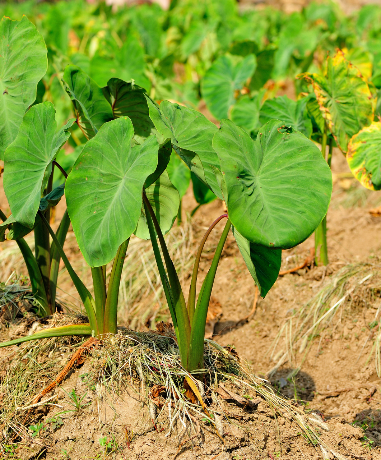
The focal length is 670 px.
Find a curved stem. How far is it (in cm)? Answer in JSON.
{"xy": [170, 285], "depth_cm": 120.1}
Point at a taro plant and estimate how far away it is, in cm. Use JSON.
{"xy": [338, 116], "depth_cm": 163.4}
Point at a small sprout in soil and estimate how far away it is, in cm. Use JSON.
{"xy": [77, 400], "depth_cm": 122.4}
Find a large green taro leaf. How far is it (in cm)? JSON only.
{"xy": [108, 190], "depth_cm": 112.9}
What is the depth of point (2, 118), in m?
1.354
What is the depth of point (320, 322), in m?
1.666
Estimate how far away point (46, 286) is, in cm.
142.6
